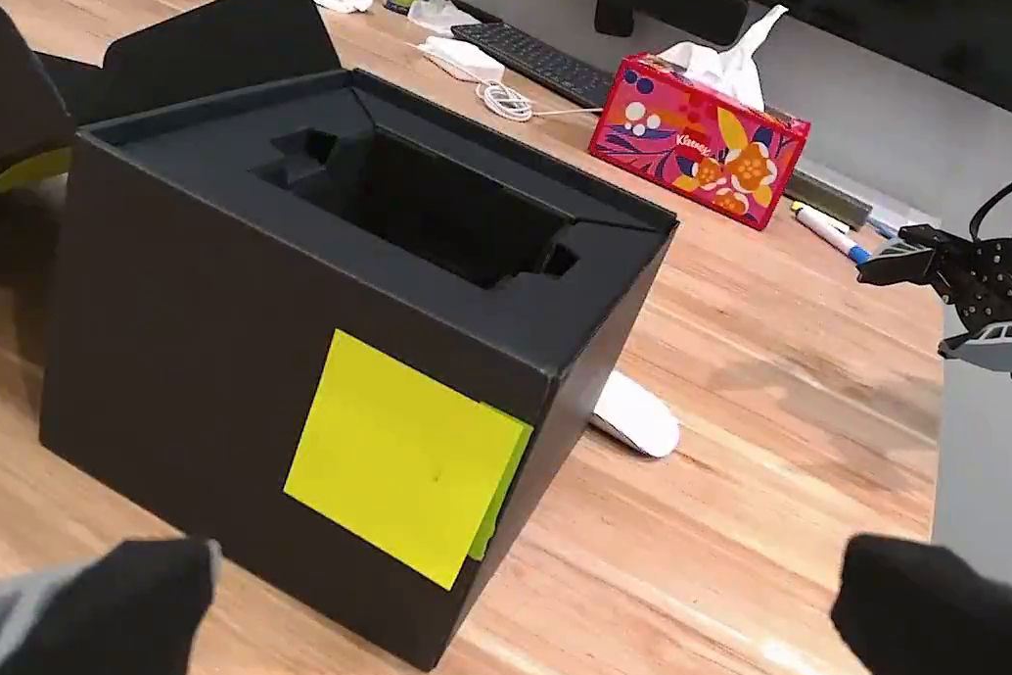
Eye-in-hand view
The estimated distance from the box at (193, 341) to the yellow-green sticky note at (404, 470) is 98 millimeters.
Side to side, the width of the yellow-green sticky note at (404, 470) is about 81 millimeters.
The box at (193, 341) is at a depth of 364 millimeters.
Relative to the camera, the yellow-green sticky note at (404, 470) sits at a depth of 349 millimeters.
